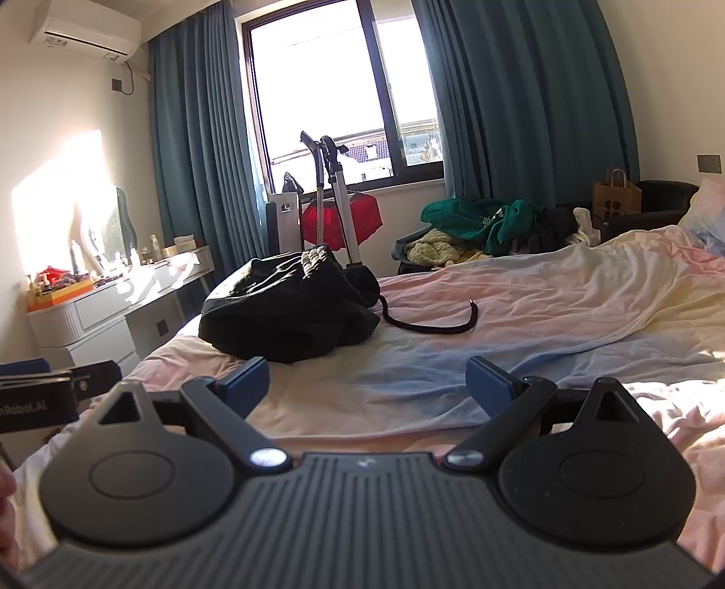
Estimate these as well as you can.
How much farther pixel (463, 295) is than pixel (321, 258) from the camera: 0.107 m.
The camera depth at pixel (194, 494) is 0.042 m.
The camera depth at pixel (235, 282) is 0.615 m.
Taking depth into account, pixel (235, 282) and pixel (463, 295) are 0.450 m apart.
